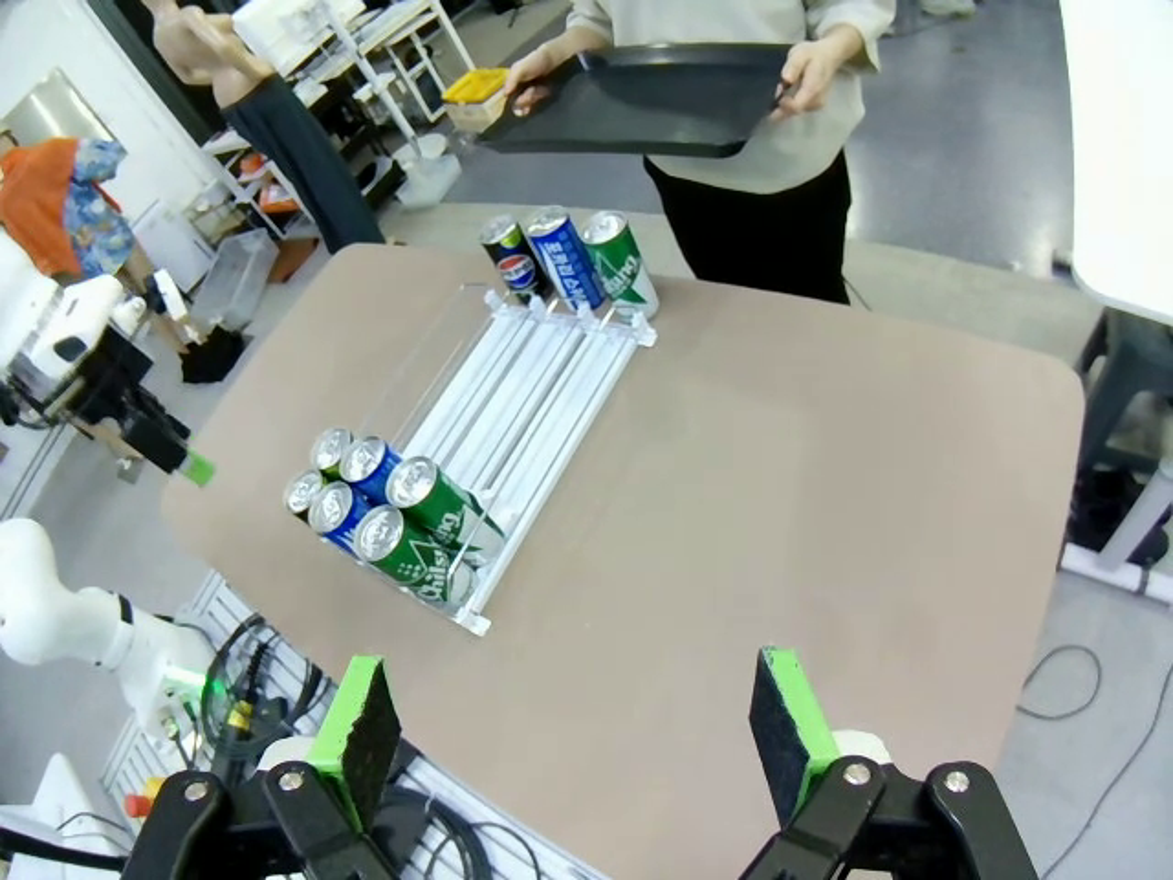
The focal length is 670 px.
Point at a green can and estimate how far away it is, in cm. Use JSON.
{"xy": [609, 239], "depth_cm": 66.3}
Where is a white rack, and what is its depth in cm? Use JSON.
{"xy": [503, 429], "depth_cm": 74.5}
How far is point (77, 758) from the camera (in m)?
1.974
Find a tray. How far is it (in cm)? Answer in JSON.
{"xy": [693, 99], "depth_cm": 67.0}
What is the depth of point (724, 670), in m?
0.525
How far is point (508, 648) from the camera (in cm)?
60.7
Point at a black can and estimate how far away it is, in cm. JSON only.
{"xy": [503, 237], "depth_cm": 76.0}
